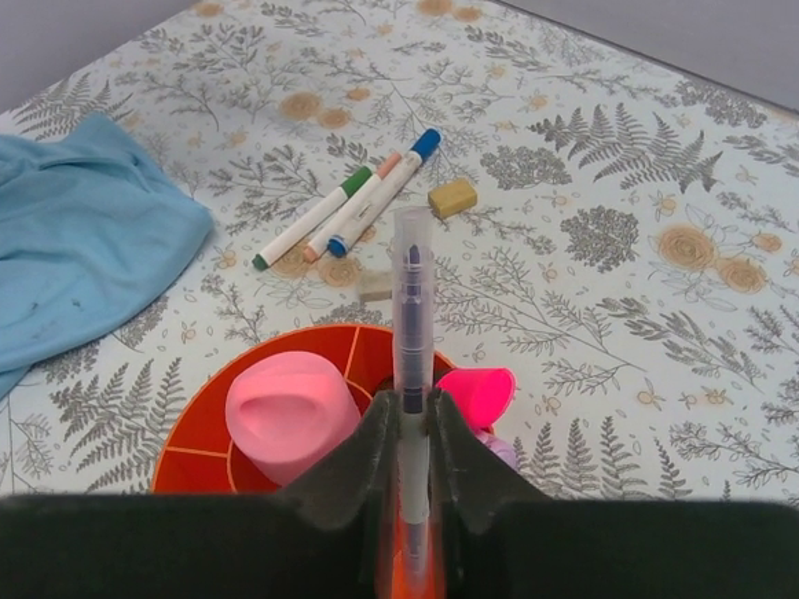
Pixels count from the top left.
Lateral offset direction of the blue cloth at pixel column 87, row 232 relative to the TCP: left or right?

left

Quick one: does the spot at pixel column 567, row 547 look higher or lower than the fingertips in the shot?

lower

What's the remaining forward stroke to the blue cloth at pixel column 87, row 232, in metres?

about 0.24 meters

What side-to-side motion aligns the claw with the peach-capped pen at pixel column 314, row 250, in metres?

left: 0.08 meters

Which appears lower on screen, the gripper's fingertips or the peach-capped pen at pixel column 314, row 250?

the gripper's fingertips

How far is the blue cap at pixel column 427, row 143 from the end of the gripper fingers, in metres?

about 0.34 meters

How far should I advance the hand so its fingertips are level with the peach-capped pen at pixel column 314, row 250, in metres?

about 0.22 meters

